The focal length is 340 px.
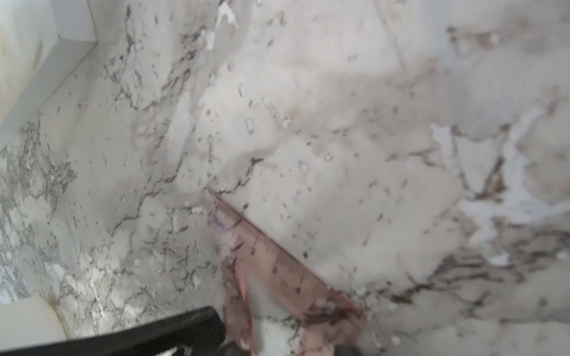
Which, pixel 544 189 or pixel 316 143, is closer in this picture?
pixel 544 189

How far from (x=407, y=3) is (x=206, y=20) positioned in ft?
0.215

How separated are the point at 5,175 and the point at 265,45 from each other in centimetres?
32.9

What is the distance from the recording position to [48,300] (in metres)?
0.285

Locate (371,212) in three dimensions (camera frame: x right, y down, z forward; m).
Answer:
(0.022, 0.008, 0.085)

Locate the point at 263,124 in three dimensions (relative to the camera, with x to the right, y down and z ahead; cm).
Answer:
(-0.6, -1.5, 10.2)

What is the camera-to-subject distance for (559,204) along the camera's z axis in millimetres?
61

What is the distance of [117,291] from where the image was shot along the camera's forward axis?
0.192 meters

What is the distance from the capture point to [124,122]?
0.154 m

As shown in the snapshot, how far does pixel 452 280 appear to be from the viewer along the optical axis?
0.075 meters

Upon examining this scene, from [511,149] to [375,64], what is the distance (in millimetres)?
32

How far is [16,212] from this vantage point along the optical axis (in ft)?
0.998

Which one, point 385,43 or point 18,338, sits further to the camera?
point 18,338

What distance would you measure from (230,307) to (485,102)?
10.4 centimetres

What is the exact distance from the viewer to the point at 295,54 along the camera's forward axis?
9.1 cm

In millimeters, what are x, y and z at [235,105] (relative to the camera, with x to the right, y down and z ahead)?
(-16, -22, 108)

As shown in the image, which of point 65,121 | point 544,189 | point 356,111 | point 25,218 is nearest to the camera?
point 544,189

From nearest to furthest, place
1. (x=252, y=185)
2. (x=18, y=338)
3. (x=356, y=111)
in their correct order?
(x=356, y=111) → (x=252, y=185) → (x=18, y=338)

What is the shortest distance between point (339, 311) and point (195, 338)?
48 millimetres

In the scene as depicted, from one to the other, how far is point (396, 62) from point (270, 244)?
0.206 ft

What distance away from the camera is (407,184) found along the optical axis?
0.256 feet

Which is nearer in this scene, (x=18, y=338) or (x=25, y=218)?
(x=18, y=338)

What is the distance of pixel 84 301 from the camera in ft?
0.755
